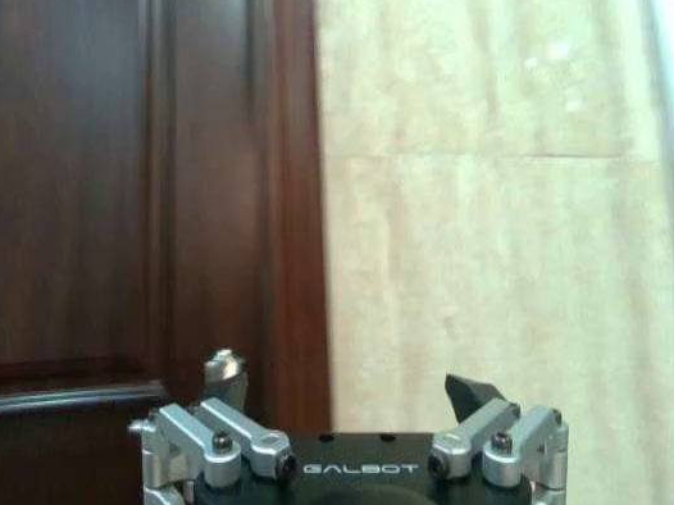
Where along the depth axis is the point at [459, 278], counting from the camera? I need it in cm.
54.1 cm

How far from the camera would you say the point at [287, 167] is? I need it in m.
0.496 m

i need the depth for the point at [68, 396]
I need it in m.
0.527 m

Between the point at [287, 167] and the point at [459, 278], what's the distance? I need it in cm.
24.3 cm

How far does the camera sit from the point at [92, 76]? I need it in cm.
58.0 cm

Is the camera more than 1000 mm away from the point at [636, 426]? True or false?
false

